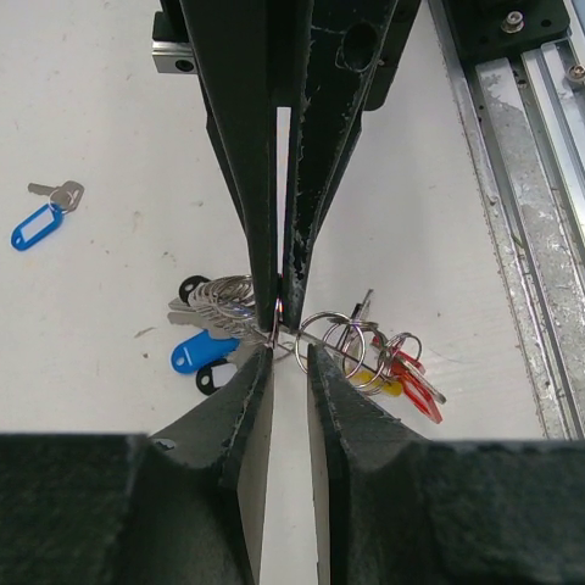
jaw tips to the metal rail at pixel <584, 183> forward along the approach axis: 15.7 centimeters.
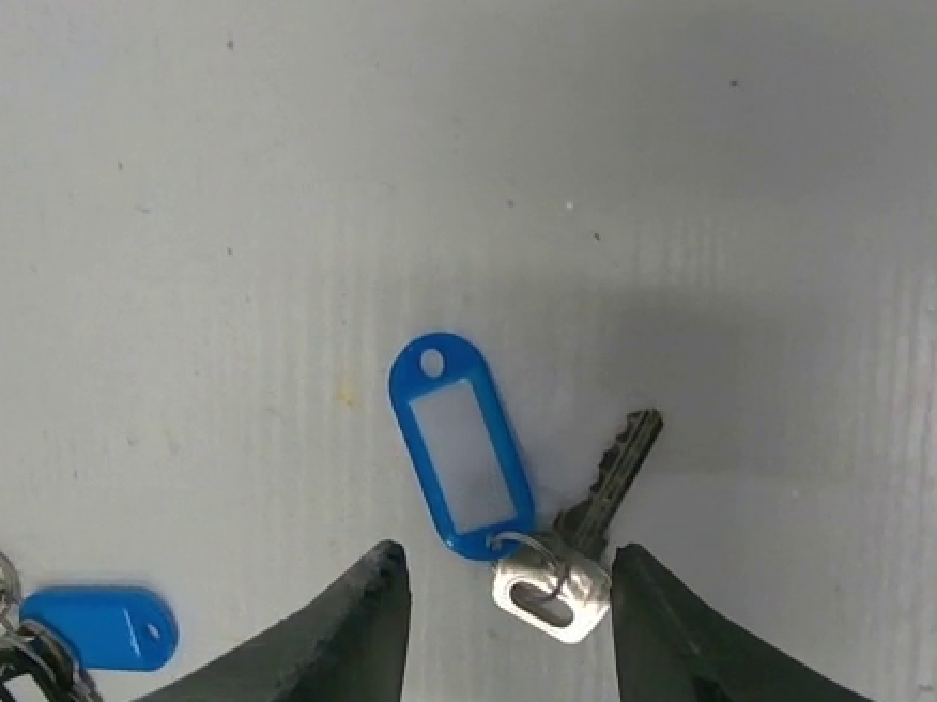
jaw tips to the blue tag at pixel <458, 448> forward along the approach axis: 3.3 centimeters.
